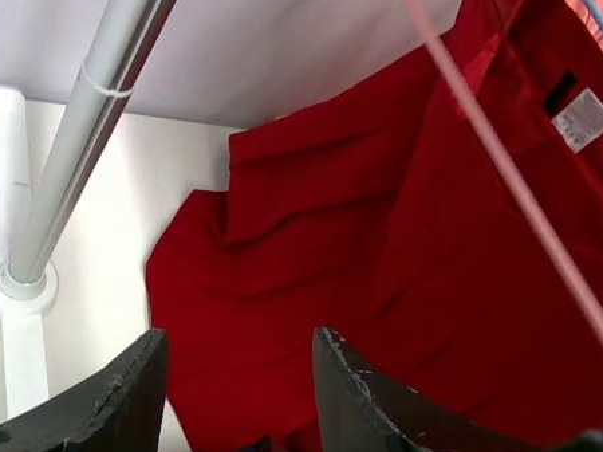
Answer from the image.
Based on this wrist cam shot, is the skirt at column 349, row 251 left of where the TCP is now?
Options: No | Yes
No
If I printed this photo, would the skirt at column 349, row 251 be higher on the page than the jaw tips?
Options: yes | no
yes
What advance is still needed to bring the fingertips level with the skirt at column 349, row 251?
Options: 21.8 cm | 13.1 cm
21.8 cm
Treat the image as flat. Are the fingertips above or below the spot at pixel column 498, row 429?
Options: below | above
above
